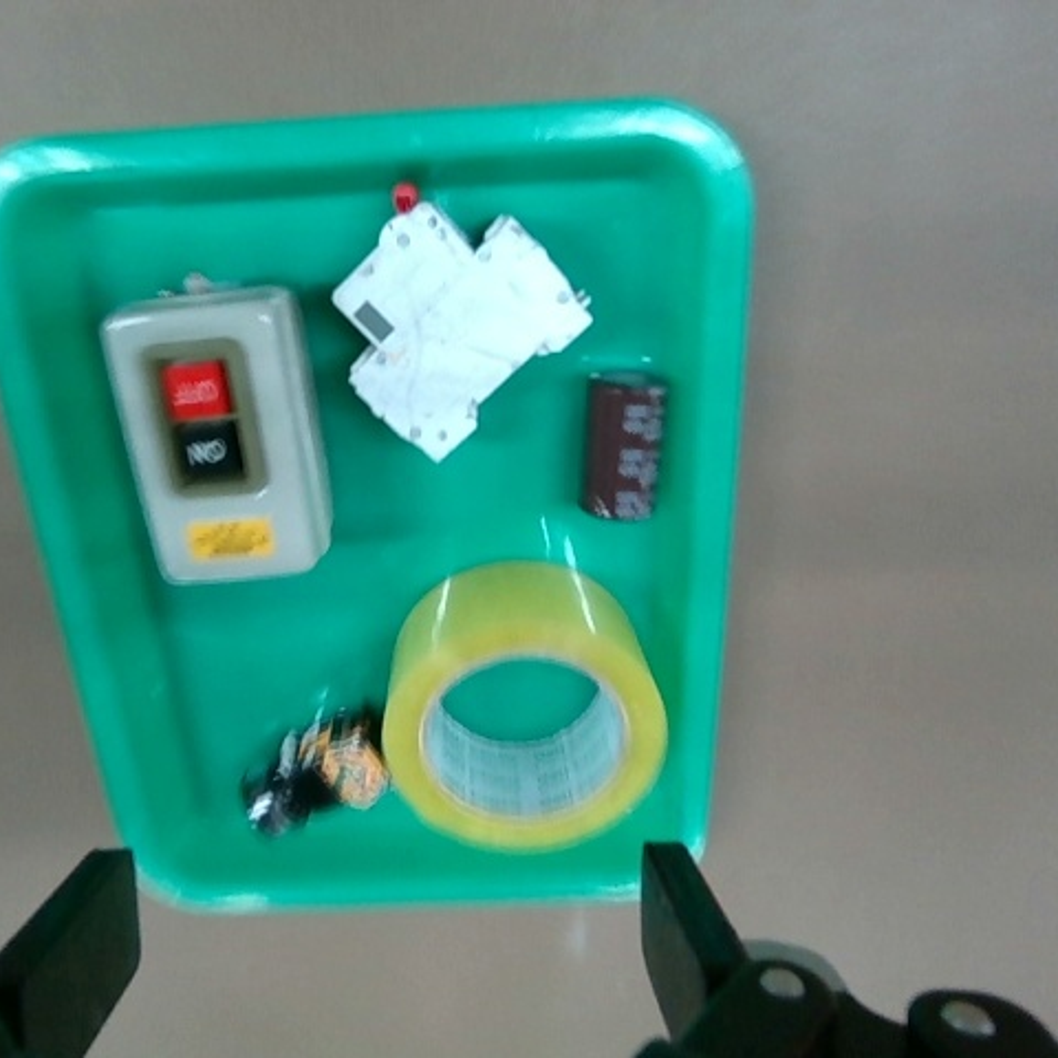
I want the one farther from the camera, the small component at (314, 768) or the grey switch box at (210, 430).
small component
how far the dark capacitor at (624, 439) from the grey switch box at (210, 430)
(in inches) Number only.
5.7
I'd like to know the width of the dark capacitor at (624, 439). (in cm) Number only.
2.7
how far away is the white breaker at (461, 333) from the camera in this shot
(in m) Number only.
0.287
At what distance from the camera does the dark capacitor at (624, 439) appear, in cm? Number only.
30.6
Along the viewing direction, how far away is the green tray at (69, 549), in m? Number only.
0.326
